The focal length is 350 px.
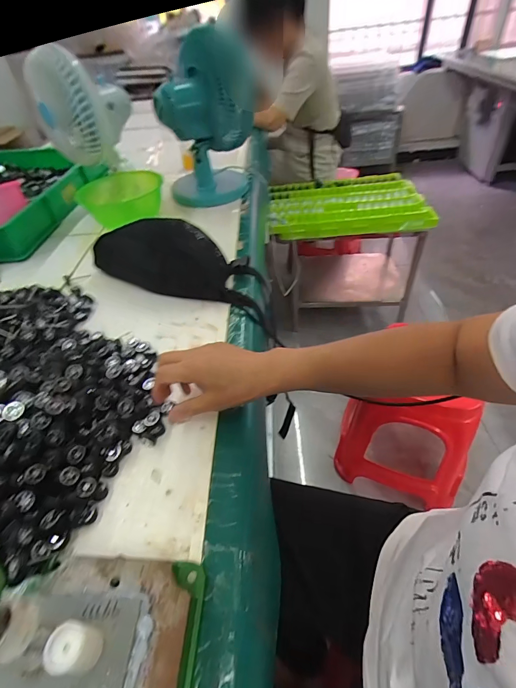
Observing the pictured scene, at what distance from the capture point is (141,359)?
0.480 metres

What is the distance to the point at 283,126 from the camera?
57.09 inches

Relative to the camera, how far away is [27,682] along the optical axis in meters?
0.233

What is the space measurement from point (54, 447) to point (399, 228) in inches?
51.58

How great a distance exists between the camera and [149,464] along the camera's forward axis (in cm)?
37.9

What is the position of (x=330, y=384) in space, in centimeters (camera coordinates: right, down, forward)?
(8.0, 4.4, 38.0)

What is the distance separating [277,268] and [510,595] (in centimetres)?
191.0

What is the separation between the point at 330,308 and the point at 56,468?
1.354 m

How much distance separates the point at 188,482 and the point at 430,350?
0.286 metres

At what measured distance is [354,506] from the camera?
0.547 m

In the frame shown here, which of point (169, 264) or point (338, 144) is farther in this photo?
point (338, 144)

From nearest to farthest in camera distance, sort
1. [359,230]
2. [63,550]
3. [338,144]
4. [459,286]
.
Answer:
[63,550] < [359,230] < [338,144] < [459,286]

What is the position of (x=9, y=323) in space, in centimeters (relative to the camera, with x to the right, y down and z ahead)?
(-36.1, -3.0, 50.2)

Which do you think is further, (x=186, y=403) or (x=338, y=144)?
(x=338, y=144)

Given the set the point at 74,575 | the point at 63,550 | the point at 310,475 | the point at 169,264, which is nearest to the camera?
the point at 74,575

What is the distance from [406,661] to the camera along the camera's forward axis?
11.55 inches

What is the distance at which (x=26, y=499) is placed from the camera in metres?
0.331

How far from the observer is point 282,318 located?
1.571 m

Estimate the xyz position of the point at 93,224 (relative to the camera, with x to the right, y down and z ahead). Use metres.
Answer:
(-0.373, -0.272, 0.784)

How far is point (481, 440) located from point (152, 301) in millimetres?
1057

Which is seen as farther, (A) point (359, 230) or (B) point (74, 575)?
(A) point (359, 230)

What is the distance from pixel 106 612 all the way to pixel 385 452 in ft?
3.721

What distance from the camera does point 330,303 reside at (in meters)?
1.547
